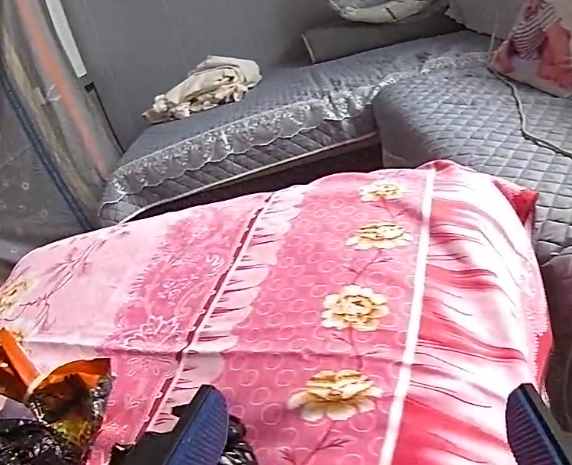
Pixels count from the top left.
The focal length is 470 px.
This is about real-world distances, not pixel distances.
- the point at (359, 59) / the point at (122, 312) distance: 167 cm
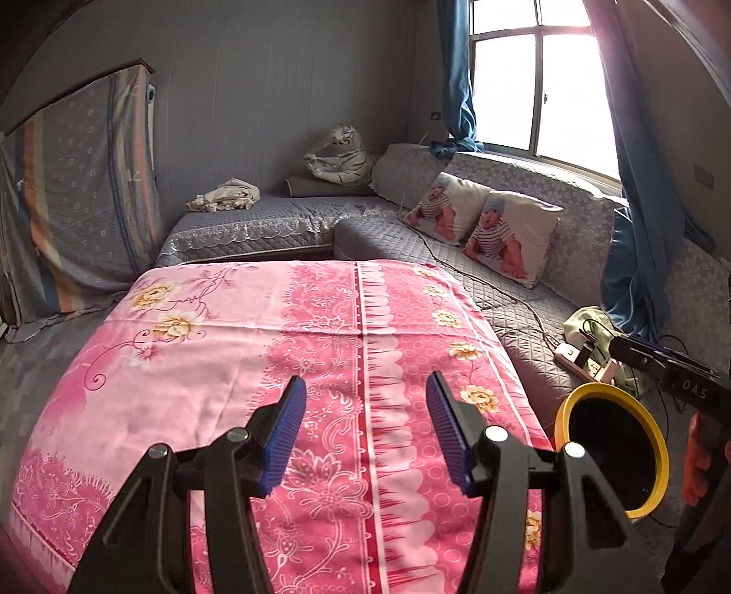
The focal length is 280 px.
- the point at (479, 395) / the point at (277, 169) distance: 231 cm
